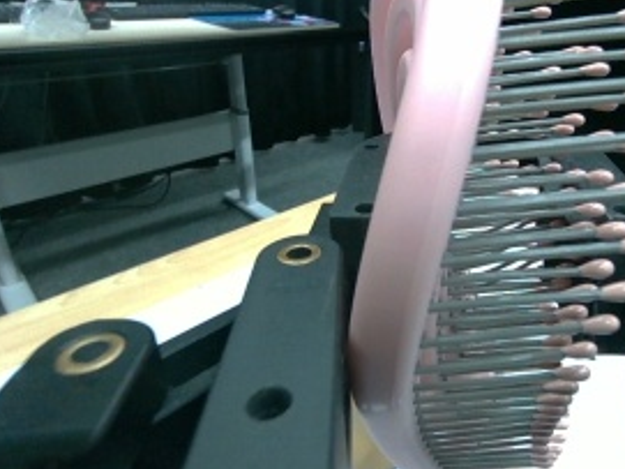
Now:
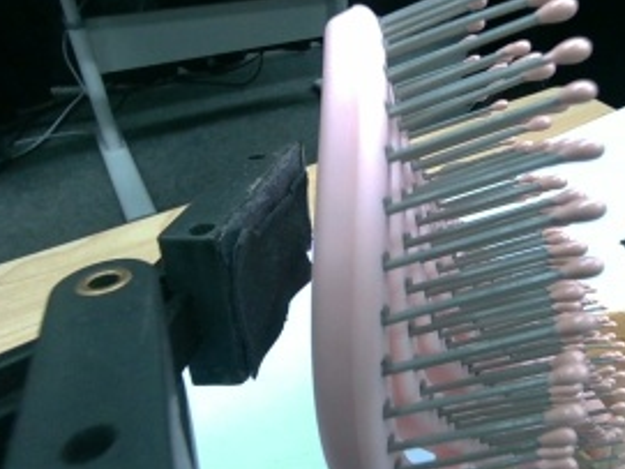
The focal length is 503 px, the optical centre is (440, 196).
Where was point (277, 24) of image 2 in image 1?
[182, 144]
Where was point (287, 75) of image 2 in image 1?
[197, 191]
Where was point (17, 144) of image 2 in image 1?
out of view
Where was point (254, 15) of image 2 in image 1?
[158, 138]
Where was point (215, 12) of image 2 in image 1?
[118, 139]
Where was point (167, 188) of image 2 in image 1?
hidden
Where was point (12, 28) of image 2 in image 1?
out of view
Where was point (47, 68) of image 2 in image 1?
out of view
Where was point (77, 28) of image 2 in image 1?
out of view
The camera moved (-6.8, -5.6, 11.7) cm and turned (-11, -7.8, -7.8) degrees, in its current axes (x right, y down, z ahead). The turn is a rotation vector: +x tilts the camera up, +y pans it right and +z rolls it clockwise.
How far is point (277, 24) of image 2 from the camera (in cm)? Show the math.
Match in image 1: (182, 144)
Lens distortion: small
With the camera's turn undone = (182, 144) rotated by (11, 7.8, 7.8) degrees = (270, 19)
Disparity in x = 270 − 277 = -7 px, too small to triangulate
Estimated depth ≈ 161.3 cm
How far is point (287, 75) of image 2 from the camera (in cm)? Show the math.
Match in image 1: (197, 191)
Lens distortion: small
With the camera's turn undone = (197, 191) rotated by (11, 7.8, 7.8) degrees = (281, 68)
Disparity in y = 68 − 75 = -7 px, too small to triangulate
Estimated depth ≈ 200.5 cm
